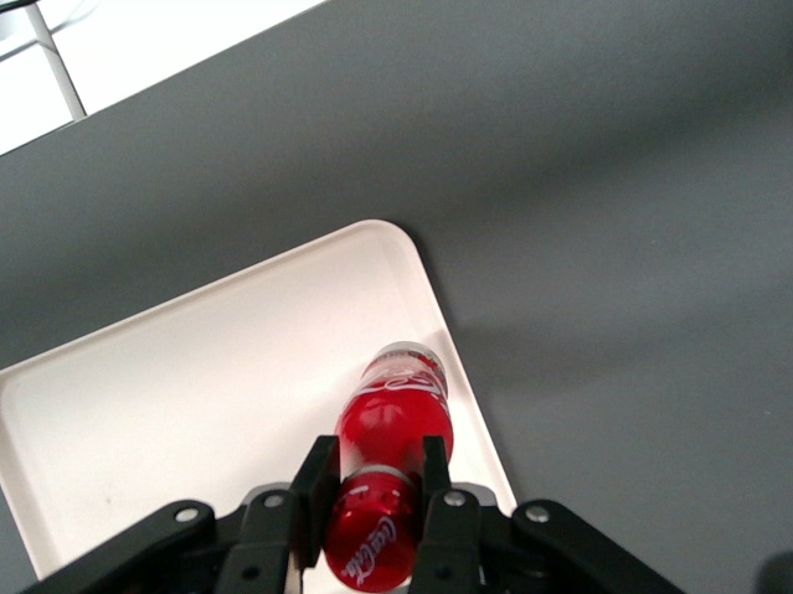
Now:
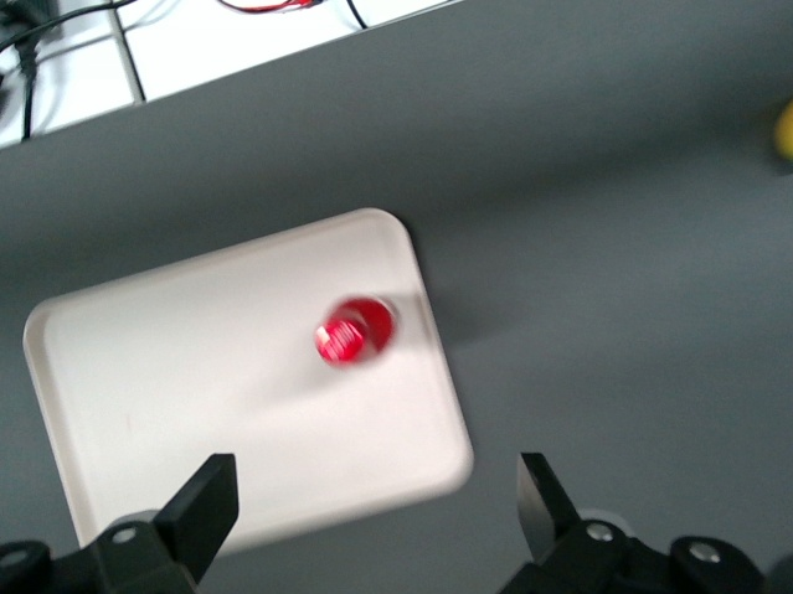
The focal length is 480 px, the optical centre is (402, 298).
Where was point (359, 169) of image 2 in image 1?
[348, 169]
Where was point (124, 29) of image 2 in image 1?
[51, 30]
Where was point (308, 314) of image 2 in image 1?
[305, 357]
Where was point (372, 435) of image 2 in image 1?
hidden
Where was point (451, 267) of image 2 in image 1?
[477, 281]
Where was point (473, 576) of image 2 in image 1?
out of view
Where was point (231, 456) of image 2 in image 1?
on the gripper
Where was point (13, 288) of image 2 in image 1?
out of view
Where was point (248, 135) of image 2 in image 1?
[209, 143]
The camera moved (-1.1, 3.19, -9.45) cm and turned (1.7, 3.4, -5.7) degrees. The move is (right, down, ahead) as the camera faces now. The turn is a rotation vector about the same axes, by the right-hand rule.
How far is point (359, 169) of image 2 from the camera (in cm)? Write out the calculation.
Same point in image 1: (348, 169)
Lens distortion: small
With the camera's turn undone = (348, 169) rotated by (-1.7, -3.4, 5.7) degrees = (332, 177)
Disparity in x = 332 - 359 = -27 px
Pixels from centre = 332 - 402 = -70 px
Depth = (focal length * move right - pixels from centre * move ahead) / disparity = (480 * (-1.1) - (-70) * (-9.45)) / (-27) = (-528 - 661.5) / (-27) = -1189.5 / (-27) = 44.1 cm
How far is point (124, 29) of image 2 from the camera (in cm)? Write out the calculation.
Same point in image 1: (51, 30)
Lens distortion: small
With the camera's turn undone = (51, 30) rotated by (-1.7, -3.4, 5.7) degrees = (41, 1)
Disparity in x = 41 - 124 = -83 px
Pixels from centre = 41 - 402 = -361 px
Depth = (focal length * move right - pixels from centre * move ahead) / disparity = (480 * (-1.1) - (-361) * (-9.45)) / (-83) = (-528 - 3411.45) / (-83) = -3939.45 / (-83) = 47.5 cm
